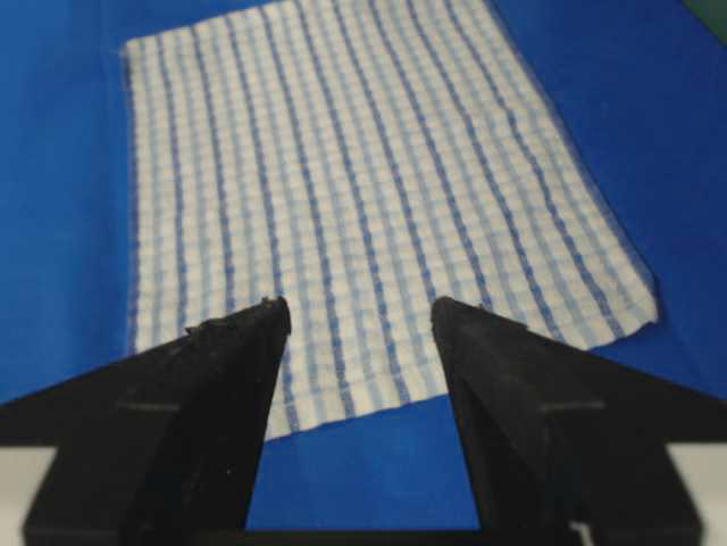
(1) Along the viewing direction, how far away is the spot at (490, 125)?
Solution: 469 millimeters
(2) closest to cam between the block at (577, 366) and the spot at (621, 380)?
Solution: not in the image
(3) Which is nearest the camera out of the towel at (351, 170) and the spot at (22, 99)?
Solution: the towel at (351, 170)
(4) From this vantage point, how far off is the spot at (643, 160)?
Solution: 432 millimeters
